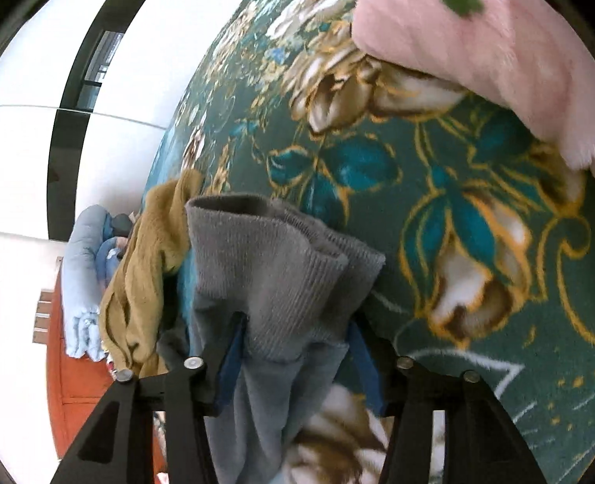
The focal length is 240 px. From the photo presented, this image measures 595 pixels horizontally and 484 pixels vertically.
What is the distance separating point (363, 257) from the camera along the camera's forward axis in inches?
4.17

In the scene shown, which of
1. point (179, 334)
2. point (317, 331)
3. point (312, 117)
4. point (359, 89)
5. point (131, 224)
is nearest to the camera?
point (317, 331)

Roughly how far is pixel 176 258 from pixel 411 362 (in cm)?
34.5

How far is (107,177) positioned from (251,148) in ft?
5.314

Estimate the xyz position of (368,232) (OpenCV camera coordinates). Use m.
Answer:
(0.037, -0.005, 0.121)

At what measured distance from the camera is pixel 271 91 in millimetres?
228

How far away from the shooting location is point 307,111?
173 millimetres

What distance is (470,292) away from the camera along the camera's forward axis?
0.077 metres

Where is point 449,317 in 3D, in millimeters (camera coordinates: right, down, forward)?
(64, 31, 82)

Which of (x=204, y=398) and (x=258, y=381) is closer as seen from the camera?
(x=204, y=398)

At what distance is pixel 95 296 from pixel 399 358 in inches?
41.48

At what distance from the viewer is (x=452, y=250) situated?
3.39 inches

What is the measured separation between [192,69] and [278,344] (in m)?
1.575

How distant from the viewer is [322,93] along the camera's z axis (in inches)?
6.39

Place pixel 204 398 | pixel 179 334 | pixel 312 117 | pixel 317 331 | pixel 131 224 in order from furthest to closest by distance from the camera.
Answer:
pixel 131 224 > pixel 179 334 > pixel 312 117 > pixel 317 331 > pixel 204 398

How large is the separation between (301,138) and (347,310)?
0.430ft

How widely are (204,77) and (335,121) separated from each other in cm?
71.6

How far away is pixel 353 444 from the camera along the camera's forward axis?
0.100 meters

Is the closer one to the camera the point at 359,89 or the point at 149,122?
the point at 359,89

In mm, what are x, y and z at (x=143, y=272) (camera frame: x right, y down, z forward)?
(-237, 44, 312)

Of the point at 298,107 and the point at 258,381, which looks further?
the point at 298,107

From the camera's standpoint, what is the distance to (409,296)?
9.8cm

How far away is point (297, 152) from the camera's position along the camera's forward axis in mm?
175
